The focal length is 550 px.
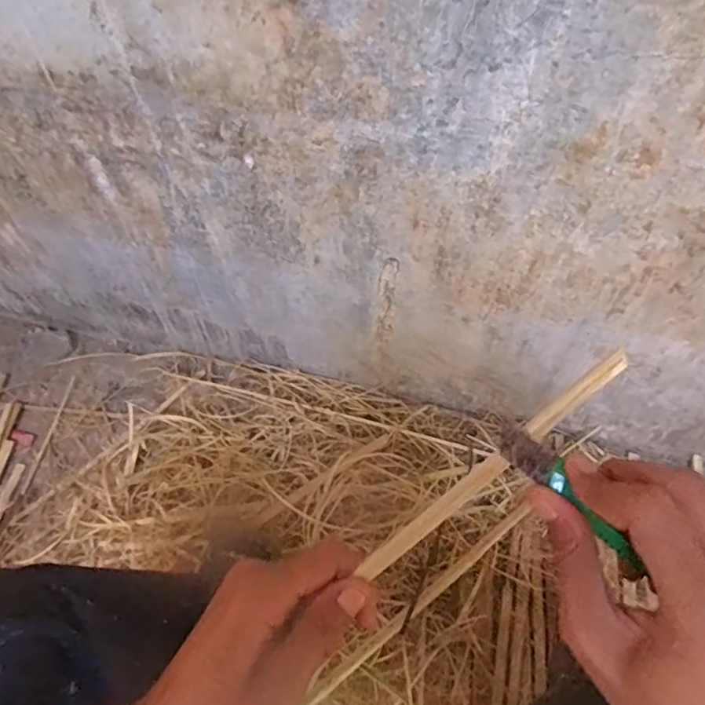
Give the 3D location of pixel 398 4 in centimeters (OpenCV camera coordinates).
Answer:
(4.1, -31.2, 48.9)

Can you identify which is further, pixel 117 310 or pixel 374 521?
pixel 117 310

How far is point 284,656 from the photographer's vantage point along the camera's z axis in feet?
0.906

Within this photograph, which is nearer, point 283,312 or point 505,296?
point 505,296

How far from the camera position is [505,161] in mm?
594

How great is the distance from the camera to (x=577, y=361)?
0.841m

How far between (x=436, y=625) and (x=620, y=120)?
28.61 inches

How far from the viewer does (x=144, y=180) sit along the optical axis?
2.464ft

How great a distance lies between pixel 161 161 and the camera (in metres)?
0.715

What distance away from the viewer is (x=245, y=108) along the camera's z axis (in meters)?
0.620

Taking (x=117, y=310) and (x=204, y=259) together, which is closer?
(x=204, y=259)

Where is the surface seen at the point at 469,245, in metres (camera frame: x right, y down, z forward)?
(0.151, -0.138, 0.706)

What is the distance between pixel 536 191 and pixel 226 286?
0.523 m

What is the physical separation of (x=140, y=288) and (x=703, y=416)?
0.981 m

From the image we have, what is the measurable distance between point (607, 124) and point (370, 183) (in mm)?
263

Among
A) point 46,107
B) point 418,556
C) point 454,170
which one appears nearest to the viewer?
point 454,170

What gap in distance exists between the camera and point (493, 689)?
2.622 ft

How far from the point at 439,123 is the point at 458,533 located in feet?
2.047

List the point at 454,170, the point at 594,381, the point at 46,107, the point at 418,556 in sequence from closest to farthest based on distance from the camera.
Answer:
the point at 594,381 < the point at 454,170 < the point at 46,107 < the point at 418,556

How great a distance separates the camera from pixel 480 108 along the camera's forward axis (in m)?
0.552

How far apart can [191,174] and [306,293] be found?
0.249m

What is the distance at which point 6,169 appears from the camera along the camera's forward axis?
80.6 centimetres

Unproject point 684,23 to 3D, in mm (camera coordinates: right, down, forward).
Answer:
(271, -269, 447)
